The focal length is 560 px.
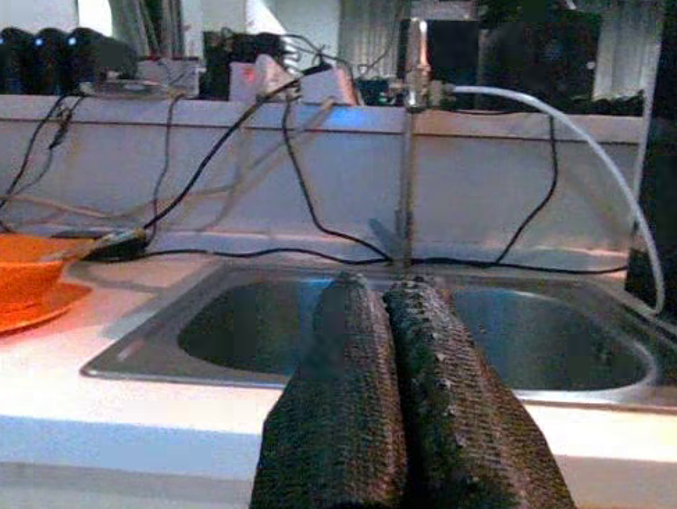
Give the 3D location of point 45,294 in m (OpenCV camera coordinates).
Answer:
(-0.295, 0.040, 0.555)

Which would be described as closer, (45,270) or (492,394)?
(492,394)

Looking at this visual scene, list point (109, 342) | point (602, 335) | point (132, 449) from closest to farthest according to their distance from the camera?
1. point (132, 449)
2. point (109, 342)
3. point (602, 335)

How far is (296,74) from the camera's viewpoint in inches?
32.68

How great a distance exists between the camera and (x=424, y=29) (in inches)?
22.61

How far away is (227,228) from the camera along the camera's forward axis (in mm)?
836

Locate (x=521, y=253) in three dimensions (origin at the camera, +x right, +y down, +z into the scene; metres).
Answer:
(0.264, -0.001, 0.799)

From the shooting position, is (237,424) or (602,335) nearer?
(237,424)

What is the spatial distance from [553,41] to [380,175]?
311mm

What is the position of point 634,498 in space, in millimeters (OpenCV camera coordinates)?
(168, 139, 310)

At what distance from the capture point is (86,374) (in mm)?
412

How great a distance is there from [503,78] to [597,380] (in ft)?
1.480

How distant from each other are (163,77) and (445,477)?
1.015 metres

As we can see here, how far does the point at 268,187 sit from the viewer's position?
2.672ft

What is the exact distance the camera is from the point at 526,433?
2.56 inches

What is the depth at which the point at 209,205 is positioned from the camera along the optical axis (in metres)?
0.829

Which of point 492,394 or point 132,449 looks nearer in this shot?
point 492,394

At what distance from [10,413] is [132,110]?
21.67 inches

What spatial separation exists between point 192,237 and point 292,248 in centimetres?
15.3

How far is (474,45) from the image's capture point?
814mm

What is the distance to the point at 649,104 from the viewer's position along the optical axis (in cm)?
63.7

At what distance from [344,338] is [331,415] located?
0.013 m

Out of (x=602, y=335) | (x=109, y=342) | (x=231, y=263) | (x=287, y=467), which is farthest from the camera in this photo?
(x=231, y=263)
